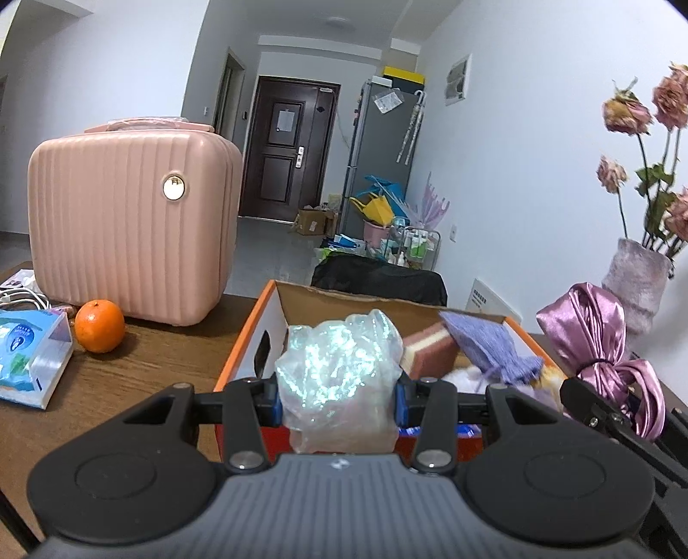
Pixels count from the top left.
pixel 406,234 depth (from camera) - 1.9 meters
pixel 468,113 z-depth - 1.6 meters
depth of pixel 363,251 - 2.7 meters
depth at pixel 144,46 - 1.7 meters
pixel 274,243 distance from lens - 3.6 meters
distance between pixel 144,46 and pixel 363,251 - 2.7 meters
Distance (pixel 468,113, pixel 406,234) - 0.9 meters
